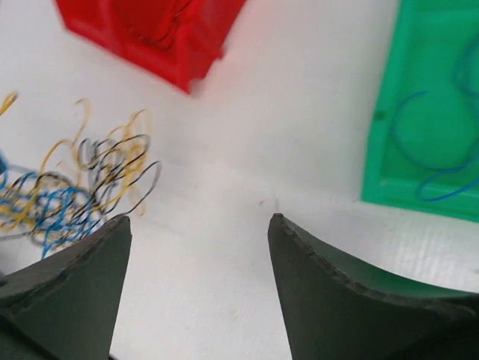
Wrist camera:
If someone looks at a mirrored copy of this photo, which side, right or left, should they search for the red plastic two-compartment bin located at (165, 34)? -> Right.
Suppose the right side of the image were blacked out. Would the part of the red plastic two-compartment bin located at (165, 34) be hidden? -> No.
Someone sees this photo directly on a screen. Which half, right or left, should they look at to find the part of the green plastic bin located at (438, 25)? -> Right.
